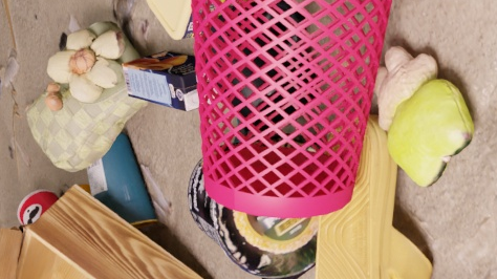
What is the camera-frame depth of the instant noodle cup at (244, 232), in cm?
94.4
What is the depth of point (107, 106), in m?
1.09
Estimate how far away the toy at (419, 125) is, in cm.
78.7
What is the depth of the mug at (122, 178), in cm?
123.7
